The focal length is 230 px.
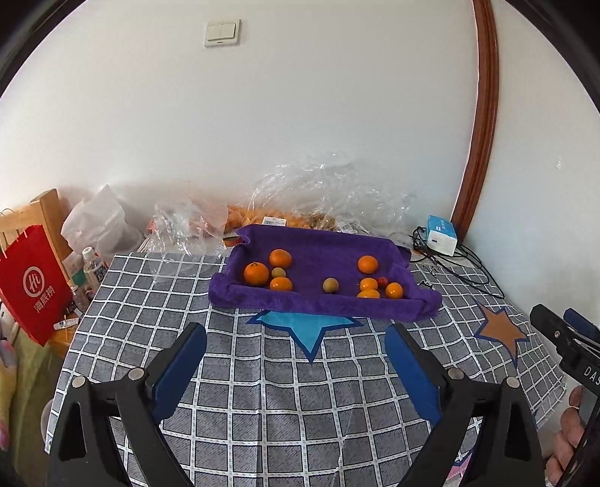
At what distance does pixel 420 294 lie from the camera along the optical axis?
0.357m

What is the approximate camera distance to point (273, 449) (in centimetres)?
17.2

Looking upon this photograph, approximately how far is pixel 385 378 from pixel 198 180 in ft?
2.031

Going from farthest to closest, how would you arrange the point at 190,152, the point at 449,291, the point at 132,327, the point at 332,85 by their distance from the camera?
1. the point at 190,152
2. the point at 332,85
3. the point at 449,291
4. the point at 132,327

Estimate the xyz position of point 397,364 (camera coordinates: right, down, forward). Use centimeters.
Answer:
(4.7, 5.7, 9.3)

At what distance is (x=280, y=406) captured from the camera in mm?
215

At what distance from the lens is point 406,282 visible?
1.330 feet

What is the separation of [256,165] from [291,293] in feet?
1.247

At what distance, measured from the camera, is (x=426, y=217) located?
703 millimetres

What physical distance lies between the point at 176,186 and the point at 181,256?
26.9 cm

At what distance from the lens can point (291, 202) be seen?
1.915 feet

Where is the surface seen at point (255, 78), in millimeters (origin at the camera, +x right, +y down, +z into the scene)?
(-107, -413, 463)

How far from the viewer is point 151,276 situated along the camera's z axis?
14.83 inches

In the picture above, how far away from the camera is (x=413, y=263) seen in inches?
19.73

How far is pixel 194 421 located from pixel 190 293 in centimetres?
22.1

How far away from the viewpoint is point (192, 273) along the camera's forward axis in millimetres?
398

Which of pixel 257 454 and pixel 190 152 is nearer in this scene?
pixel 257 454

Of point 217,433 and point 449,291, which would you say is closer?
point 217,433

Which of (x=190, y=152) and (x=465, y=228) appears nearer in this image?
(x=190, y=152)

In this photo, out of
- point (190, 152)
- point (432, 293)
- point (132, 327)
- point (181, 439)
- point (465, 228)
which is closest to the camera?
point (181, 439)

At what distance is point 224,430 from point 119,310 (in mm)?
265

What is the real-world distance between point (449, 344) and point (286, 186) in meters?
0.498

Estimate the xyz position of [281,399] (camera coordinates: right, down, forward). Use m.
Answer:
(-0.021, 0.178, 0.223)
